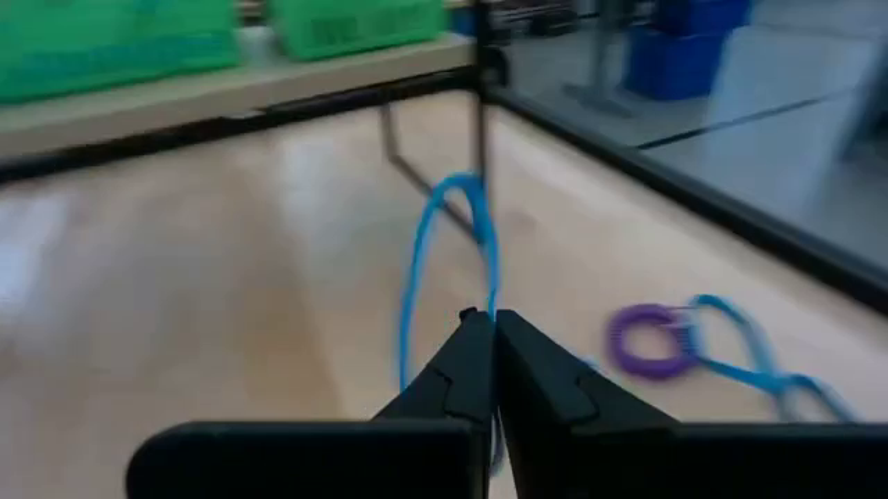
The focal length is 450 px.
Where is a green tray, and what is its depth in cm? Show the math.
Pixel: (328, 28)
Edge pixels: (276, 29), (441, 29)
Size in the image = 441 - 276 = 165 px
Real size ≈ 9.3 cm
Distance from the camera = focal length × real size / size in the image = 450 × 9.3 / 165 = 25.4 cm
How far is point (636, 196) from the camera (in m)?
0.388
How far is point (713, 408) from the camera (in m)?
0.218
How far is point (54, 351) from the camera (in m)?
0.291
